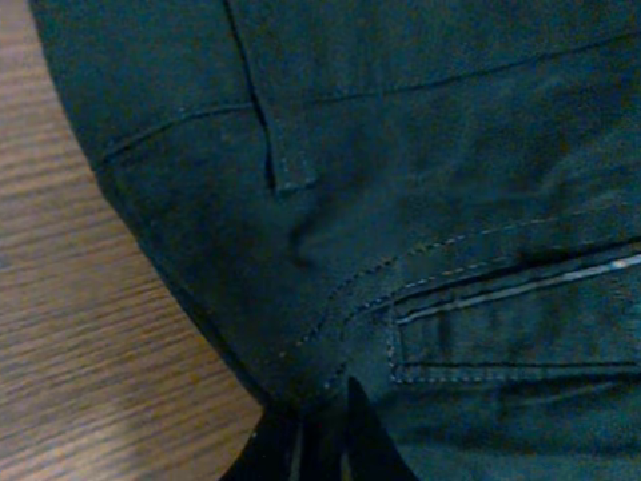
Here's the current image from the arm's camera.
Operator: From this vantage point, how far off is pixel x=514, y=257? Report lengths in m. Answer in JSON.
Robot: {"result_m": 0.146}
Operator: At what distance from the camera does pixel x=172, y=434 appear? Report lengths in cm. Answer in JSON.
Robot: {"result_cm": 10.8}
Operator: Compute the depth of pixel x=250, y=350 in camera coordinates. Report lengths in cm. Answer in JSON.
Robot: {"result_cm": 11.6}
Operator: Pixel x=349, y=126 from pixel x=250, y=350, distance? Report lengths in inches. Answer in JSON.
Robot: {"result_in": 2.8}
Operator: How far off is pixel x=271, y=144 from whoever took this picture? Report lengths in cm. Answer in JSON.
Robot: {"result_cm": 12.4}
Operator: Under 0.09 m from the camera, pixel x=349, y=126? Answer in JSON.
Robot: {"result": false}
